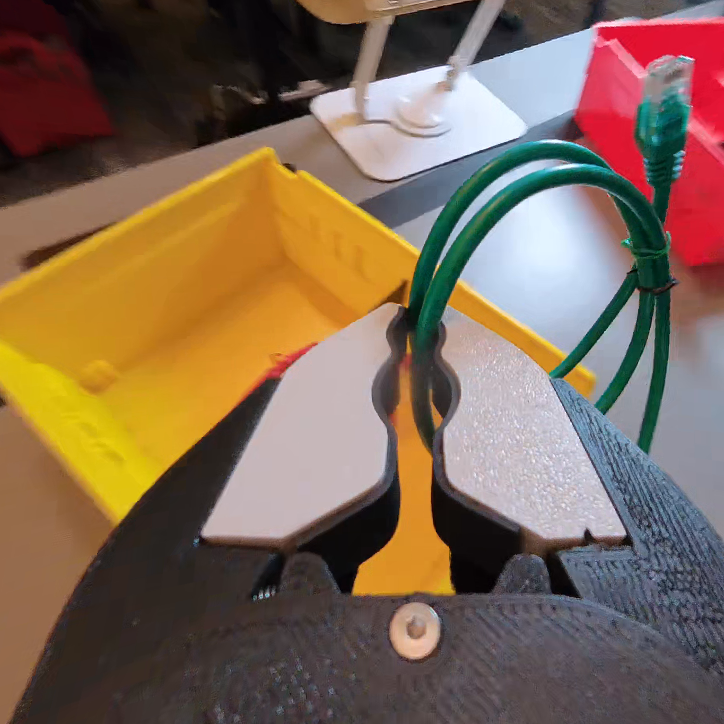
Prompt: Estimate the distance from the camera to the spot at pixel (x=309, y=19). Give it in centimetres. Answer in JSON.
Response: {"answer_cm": 176.6}

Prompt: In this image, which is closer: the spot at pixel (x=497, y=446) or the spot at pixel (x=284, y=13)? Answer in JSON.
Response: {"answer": "spot at pixel (x=497, y=446)"}

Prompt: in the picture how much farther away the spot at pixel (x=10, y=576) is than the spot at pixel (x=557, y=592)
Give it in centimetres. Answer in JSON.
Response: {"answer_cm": 23.3}

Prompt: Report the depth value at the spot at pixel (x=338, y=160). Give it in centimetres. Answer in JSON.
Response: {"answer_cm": 46.5}

